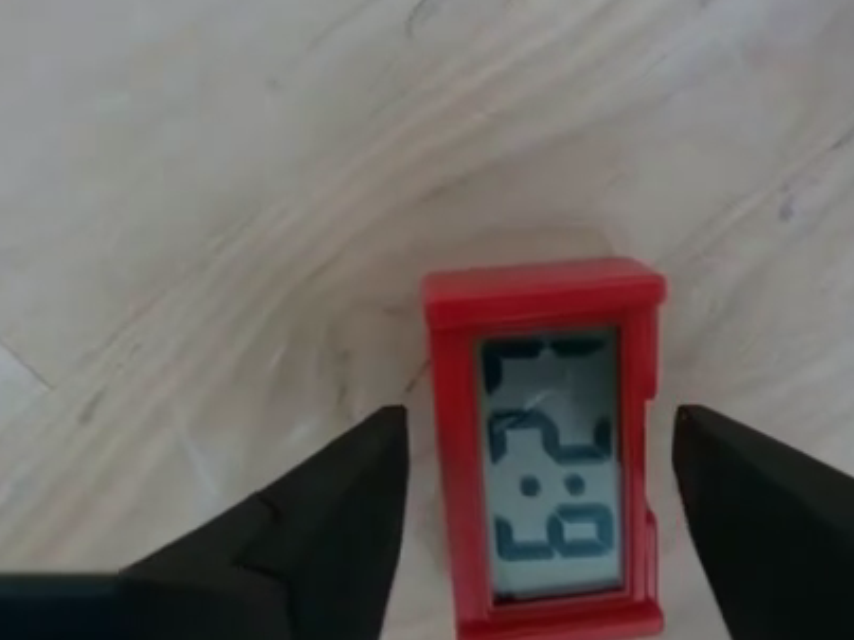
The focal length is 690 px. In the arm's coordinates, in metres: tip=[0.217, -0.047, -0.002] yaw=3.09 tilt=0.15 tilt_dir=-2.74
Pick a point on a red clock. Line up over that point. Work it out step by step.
Red clock: pixel (541, 325)
Where the gripper would land: (537, 429)
Error right in the picture ~ -0.002 m
Error up in the picture ~ 0.021 m
Picture right, in the arm's axes = (cos(yaw), sin(yaw)) = (cos(3.09), sin(3.09)) = (-0.999, 0.052)
Picture up, in the arm's axes = (-sin(yaw), cos(yaw)) = (-0.052, -0.999)
Move = error right * picture right + error up * picture up = -0.002 * (-0.999, 0.052) + 0.021 * (-0.052, -0.999) = (0.001, -0.021) m
New position = tip + move = (0.217, -0.047) + (0.001, -0.021) = (0.218, -0.068) m
Distance to move = sqrt(0.001**2 + (-0.021)**2) = 0.021 m
Lined up before the move (within 0.02 m)? 0.021 >= 0.02, so no
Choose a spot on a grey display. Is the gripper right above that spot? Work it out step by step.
Grey display: pixel (545, 374)
Where the gripper would land: (537, 429)
Error right in the picture ~ -0.001 m
Error up in the picture ~ 0.013 m
Picture right, in the arm's axes = (cos(yaw), sin(yaw)) = (cos(3.09), sin(3.09)) = (-0.999, 0.052)
Picture up, in the arm's axes = (-sin(yaw), cos(yaw)) = (-0.052, -0.999)
Move = error right * picture right + error up * picture up = -0.001 * (-0.999, 0.052) + 0.013 * (-0.052, -0.999) = (0.000, -0.013) m
New position = tip + move = (0.217, -0.047) + (0.000, -0.013) = (0.217, -0.060) m
Distance to move = sqrt(0.000**2 + (-0.013)**2) = 0.013 m
Lined up (within 0.02 m)? 0.013 < 0.02, so yes
